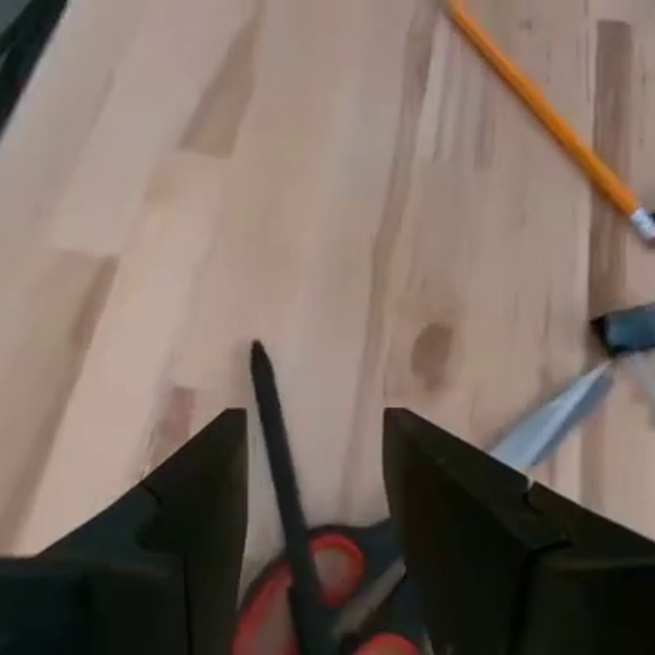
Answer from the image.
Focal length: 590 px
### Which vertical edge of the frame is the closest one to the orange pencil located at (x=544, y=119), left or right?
right

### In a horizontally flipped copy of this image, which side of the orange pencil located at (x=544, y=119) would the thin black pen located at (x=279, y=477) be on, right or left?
right

